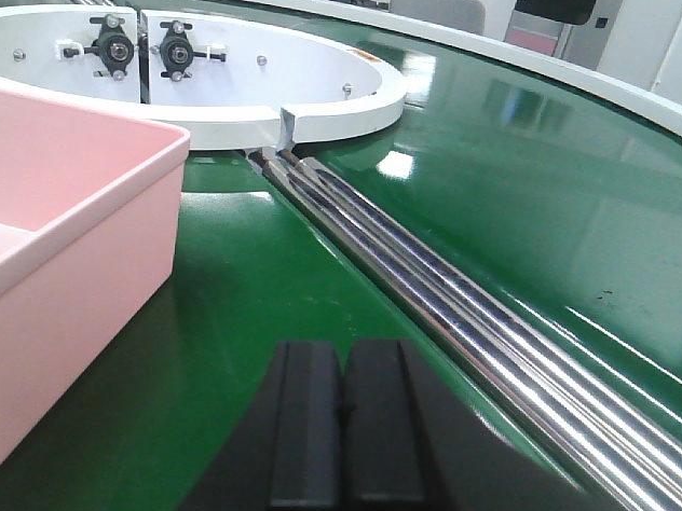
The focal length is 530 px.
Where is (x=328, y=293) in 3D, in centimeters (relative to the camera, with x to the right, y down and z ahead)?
(-0.9, 2.7, 37.9)

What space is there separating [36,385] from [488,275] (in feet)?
1.078

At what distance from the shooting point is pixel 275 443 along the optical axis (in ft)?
0.268

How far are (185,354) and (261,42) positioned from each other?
2.723 ft

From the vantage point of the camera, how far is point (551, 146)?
0.767 metres

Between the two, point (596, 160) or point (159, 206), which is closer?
point (159, 206)

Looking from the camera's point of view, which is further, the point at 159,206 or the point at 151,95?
the point at 151,95

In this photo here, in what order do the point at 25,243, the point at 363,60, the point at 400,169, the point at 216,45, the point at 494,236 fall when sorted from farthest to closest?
the point at 216,45, the point at 363,60, the point at 400,169, the point at 494,236, the point at 25,243

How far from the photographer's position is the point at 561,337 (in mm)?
383

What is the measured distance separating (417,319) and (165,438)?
187 mm

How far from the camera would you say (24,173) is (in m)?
0.350

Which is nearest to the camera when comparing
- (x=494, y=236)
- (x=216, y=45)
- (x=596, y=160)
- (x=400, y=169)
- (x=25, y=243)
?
(x=25, y=243)

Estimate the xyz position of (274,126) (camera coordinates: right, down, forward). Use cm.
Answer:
(-7.1, -13.8, 56.3)

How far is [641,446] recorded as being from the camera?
1.019ft

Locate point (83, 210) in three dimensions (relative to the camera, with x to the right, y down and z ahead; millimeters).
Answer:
(-111, -19, 230)

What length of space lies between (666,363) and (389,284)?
0.653ft

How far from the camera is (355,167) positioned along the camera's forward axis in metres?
0.590

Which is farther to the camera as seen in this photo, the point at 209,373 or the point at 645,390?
the point at 645,390

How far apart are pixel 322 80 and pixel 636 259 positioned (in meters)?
0.649

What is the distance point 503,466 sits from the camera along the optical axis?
0.073m

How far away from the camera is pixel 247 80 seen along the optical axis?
1.027 m

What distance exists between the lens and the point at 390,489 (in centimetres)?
7.5

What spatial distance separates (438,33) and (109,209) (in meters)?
1.291
